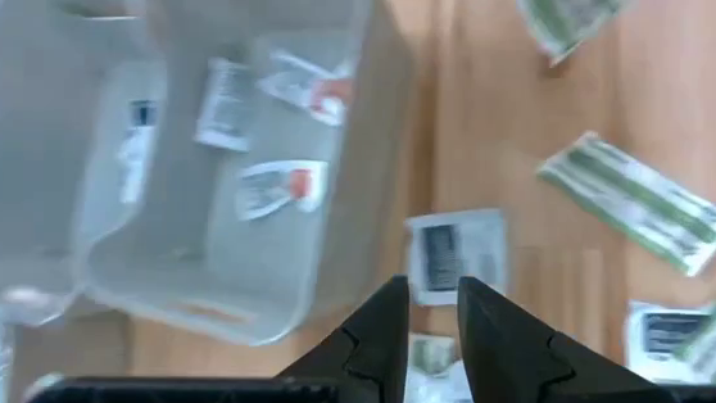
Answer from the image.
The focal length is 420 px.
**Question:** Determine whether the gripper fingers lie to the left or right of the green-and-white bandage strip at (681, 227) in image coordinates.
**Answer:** Left.

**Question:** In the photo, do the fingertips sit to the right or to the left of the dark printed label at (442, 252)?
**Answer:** Left.

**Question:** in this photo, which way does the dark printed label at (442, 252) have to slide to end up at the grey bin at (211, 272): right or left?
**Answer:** Left.

